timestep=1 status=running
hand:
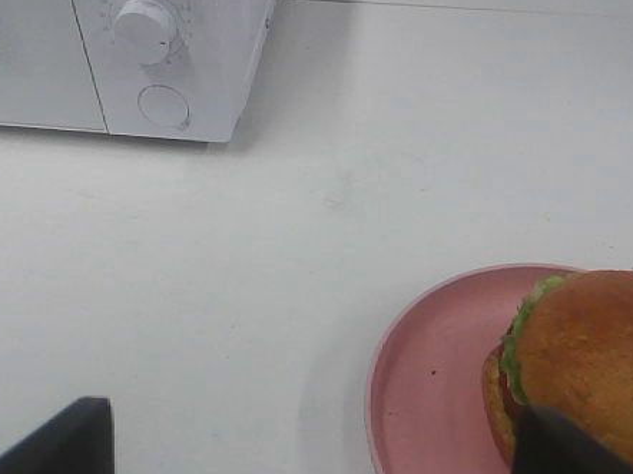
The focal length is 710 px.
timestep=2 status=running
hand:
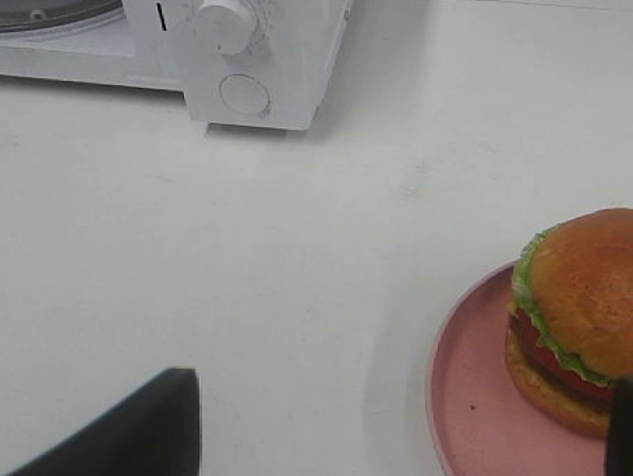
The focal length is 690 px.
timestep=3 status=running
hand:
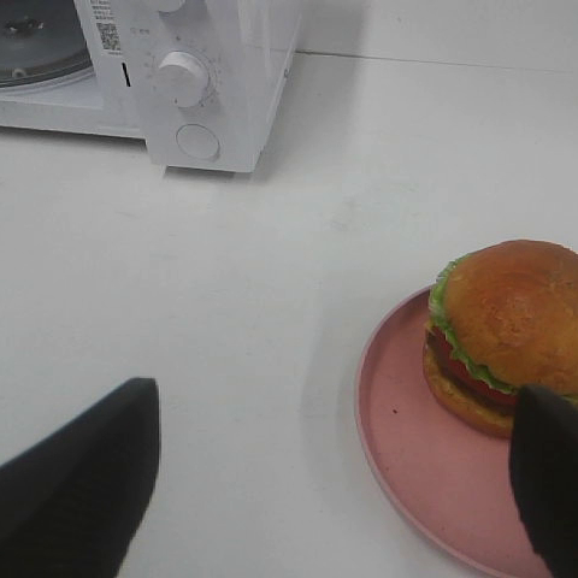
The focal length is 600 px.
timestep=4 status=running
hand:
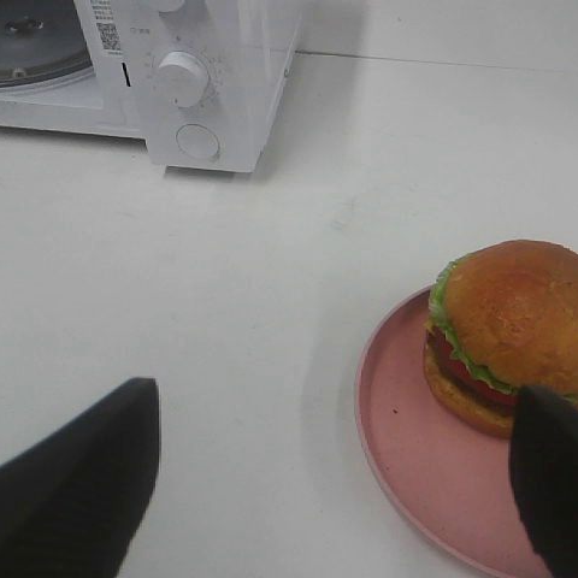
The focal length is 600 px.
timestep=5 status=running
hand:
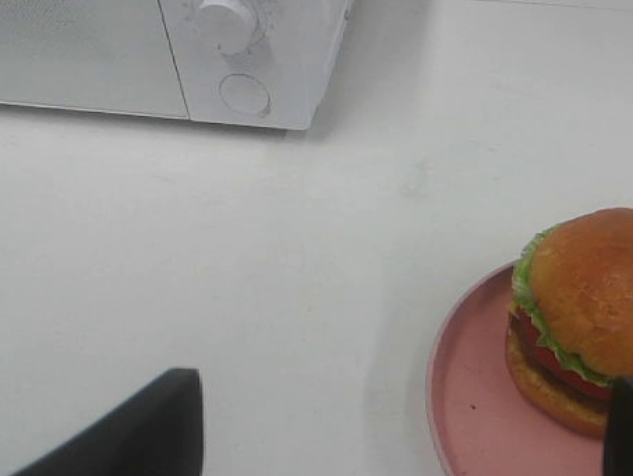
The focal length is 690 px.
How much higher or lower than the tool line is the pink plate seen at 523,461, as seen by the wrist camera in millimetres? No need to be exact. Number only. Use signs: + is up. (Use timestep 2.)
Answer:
-164
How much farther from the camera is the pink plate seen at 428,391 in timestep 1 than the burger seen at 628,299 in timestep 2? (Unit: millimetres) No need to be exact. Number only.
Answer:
72
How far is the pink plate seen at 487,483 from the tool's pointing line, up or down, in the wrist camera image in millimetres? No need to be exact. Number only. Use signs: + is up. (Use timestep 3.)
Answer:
-172
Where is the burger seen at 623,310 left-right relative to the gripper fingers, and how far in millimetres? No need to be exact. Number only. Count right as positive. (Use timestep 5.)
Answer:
101
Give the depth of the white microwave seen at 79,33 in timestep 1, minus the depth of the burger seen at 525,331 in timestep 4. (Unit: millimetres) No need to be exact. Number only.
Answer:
149
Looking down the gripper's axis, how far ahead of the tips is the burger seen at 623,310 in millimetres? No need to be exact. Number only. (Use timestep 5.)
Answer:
184
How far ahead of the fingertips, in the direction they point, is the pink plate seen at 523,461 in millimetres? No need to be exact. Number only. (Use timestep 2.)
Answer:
195
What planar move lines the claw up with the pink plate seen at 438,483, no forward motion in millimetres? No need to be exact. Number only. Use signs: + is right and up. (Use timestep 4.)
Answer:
[59, -170]
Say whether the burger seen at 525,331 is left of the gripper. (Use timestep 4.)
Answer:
No.
